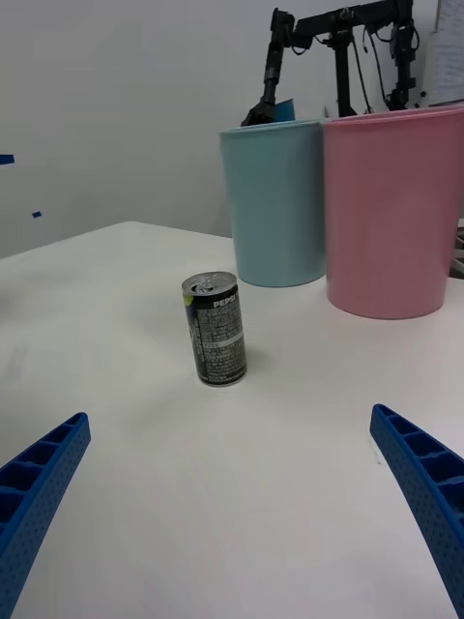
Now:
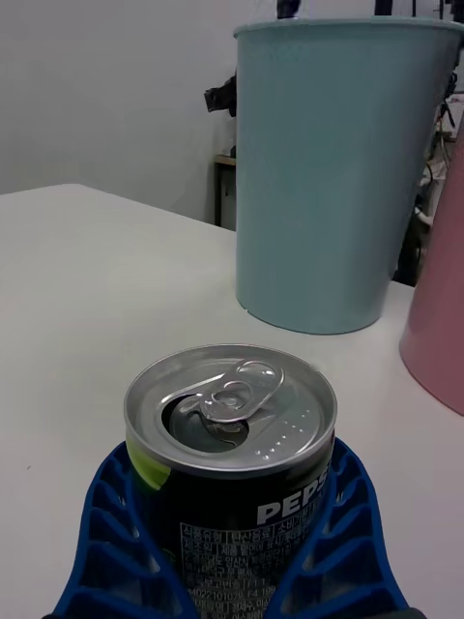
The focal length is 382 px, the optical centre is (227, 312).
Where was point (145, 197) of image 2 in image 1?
[182, 228]
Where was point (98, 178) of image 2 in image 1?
[144, 216]
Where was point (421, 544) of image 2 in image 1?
[305, 351]
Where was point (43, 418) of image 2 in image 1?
[137, 328]
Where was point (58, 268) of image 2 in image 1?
[130, 270]
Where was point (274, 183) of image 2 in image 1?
[244, 205]
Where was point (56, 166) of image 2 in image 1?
[112, 210]
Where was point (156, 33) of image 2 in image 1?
[182, 97]
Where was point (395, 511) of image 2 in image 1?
[298, 344]
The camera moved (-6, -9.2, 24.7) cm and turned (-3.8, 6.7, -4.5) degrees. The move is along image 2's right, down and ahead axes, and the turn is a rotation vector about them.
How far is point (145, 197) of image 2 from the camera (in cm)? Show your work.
Same point in image 1: (182, 228)
Lens distortion: small
Corrected for the turn = (182, 228) rotated by (3.8, -6.7, 4.5) degrees = (143, 194)
Parallax in y = 194 - 197 = -3 px, too small to triangulate
Depth ~ 159.1 cm
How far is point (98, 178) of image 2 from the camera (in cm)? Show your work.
Same point in image 1: (144, 216)
Lens distortion: small
Corrected for the turn = (144, 216) rotated by (3.8, -6.7, 4.5) degrees = (103, 177)
Parallax in x = 103 - 98 = 5 px, too small to triangulate
Depth ~ 140.4 cm
